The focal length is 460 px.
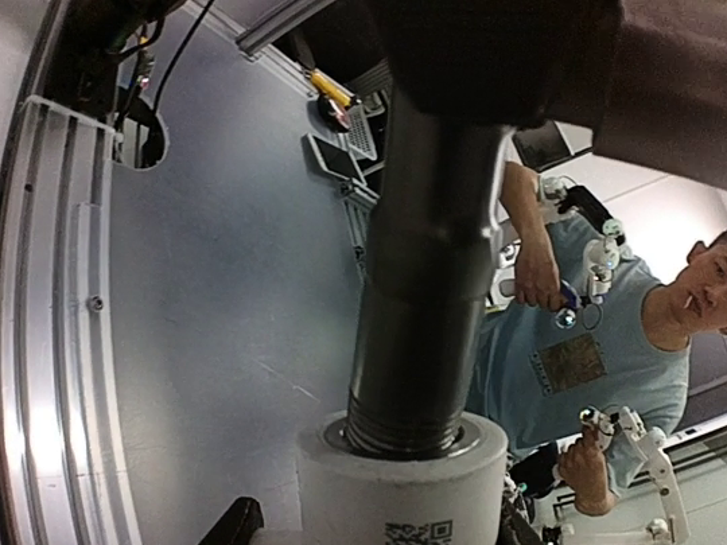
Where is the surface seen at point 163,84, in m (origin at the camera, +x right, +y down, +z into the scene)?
(-0.225, -0.212, 0.454)

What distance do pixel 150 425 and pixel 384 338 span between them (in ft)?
1.00

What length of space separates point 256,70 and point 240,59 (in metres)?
0.04

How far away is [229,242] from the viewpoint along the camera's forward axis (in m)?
0.47

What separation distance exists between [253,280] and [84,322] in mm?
212

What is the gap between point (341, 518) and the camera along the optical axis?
0.07 metres

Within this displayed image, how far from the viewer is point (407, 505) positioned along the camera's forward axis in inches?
2.47

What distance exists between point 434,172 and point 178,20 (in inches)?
24.02

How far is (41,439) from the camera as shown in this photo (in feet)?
0.75

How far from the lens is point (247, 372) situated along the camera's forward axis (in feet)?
1.38

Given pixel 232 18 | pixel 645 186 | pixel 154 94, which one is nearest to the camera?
pixel 154 94

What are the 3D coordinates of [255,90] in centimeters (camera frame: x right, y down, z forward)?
(-16.0, -26.7, 62.7)

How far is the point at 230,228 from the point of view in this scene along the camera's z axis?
1.575 ft

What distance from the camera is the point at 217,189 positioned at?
48.1cm

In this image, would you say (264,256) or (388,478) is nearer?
(388,478)

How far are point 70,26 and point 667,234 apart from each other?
4568mm

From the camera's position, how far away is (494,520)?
0.231ft

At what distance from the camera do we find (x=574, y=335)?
0.89 meters

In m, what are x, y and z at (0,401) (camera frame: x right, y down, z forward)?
(-0.225, 0.078, 0.215)

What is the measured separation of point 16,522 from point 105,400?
0.363 feet

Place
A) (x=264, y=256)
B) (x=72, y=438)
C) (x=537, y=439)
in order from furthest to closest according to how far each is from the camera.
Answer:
(x=537, y=439) > (x=264, y=256) > (x=72, y=438)

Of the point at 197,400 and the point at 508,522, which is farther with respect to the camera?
the point at 197,400

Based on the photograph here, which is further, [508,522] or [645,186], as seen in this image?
[645,186]
